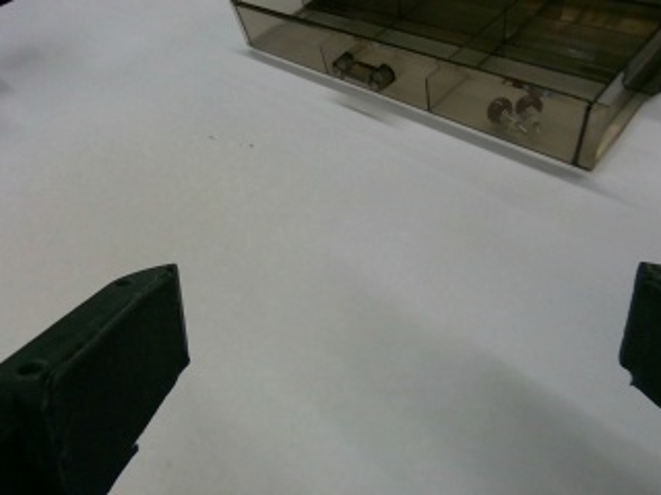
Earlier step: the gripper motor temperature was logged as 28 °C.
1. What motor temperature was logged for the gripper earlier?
The gripper motor temperature was logged as 28 °C.
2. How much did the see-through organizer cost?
The photo can't tell me what it cost.
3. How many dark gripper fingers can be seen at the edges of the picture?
Two gripper fingers.
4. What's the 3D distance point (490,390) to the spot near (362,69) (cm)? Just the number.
16.2
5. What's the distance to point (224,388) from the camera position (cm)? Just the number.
15.5
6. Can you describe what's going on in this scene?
The view looks down at a mostly bare white surface, with dark gripper fingers at the left and right edges. Toward the top right sits a smoky, see-through plastic container with divided compartments, and a few small items are visible inside it.
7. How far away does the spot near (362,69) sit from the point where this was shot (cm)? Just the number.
22.1
